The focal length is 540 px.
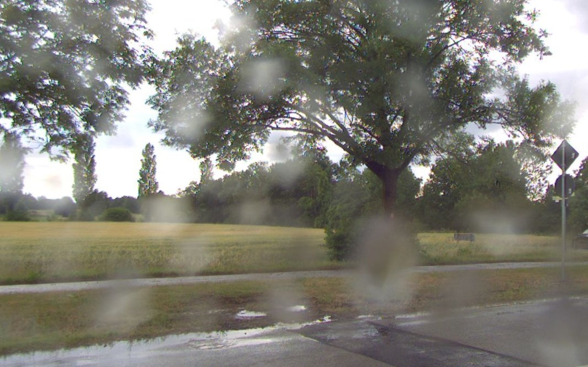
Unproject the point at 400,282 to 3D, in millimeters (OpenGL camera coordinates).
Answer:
(2374, -2146, -12073)

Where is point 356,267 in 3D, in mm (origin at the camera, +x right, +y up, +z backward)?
(1835, -2375, -15826)

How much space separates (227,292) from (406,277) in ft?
15.9

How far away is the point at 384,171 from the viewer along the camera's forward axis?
798 inches

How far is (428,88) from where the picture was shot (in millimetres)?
20655

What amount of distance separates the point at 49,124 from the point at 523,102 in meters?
16.3

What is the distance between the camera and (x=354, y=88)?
1740 cm

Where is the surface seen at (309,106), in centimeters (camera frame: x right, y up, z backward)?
(63, 303, -2230)

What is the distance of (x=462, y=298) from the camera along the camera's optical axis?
31.1ft

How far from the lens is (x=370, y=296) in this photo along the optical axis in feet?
33.7

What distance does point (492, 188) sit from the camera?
70.0 meters

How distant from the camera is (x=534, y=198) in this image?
6967 cm

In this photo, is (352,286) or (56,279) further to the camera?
(56,279)

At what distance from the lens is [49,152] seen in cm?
1691

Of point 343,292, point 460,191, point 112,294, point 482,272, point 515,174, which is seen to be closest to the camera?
point 112,294

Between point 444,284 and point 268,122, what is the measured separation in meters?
9.97

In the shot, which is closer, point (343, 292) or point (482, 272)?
point (343, 292)

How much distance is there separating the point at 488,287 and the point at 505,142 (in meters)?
59.0

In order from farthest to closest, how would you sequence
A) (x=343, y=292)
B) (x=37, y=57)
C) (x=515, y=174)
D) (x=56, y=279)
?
1. (x=515, y=174)
2. (x=56, y=279)
3. (x=37, y=57)
4. (x=343, y=292)

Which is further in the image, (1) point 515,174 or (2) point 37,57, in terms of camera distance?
(1) point 515,174

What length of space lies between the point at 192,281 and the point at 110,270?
12.4 feet

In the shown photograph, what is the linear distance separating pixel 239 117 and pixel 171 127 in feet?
9.63

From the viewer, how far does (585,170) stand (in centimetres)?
5479
